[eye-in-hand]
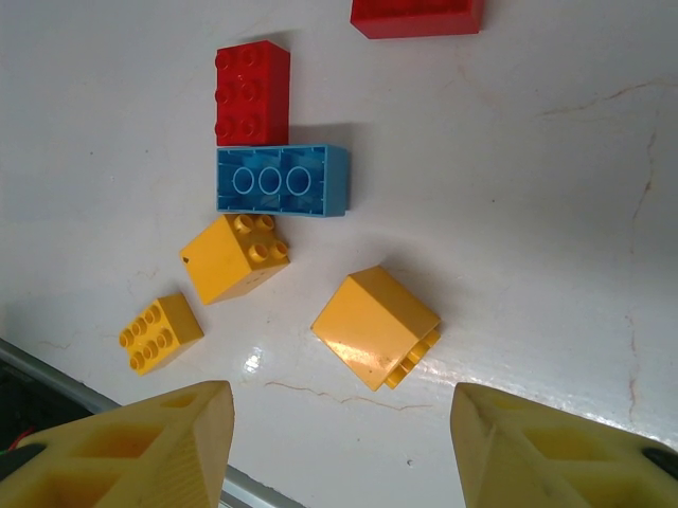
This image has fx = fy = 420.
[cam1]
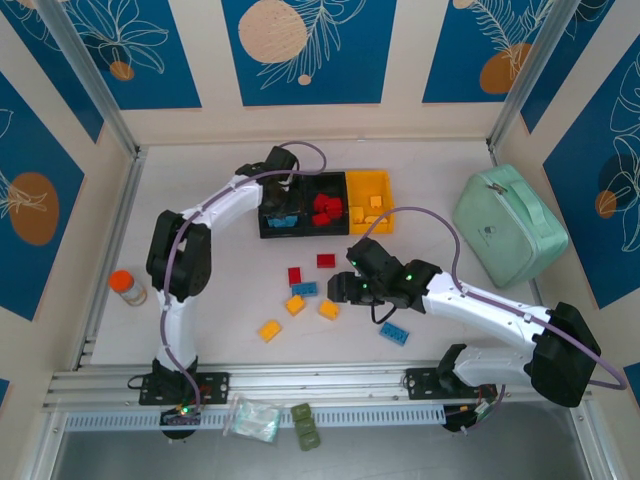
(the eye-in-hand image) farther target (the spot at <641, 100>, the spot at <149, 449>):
spot at <641, 100>
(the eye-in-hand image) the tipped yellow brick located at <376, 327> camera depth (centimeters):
16.4
